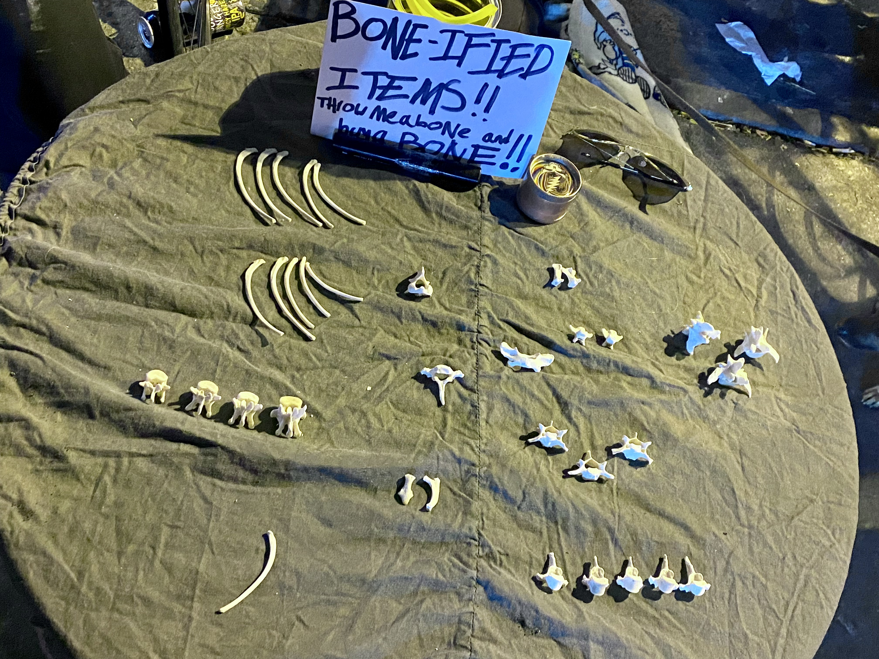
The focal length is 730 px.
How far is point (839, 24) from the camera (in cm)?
139.8
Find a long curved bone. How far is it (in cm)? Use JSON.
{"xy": [258, 578], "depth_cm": 58.0}
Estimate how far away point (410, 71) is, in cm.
67.7
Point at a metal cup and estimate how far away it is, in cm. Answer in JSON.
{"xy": [540, 197], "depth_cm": 71.8}
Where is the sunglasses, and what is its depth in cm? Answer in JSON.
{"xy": [631, 164], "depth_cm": 79.6}
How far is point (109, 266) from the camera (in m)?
0.657
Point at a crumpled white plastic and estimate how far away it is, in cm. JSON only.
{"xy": [756, 52], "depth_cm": 134.2}
